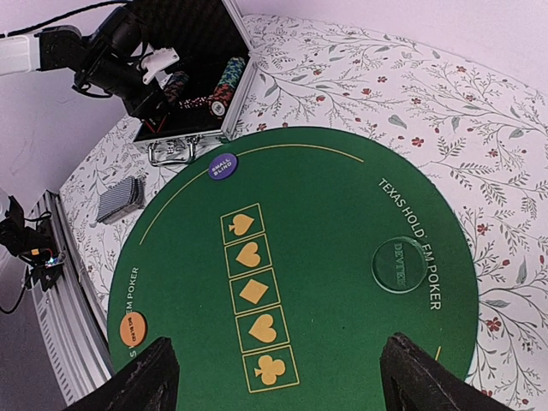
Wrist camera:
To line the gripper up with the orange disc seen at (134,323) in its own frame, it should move 19.1 cm left and 20.4 cm down.
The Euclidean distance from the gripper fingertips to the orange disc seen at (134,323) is 33.2 cm.
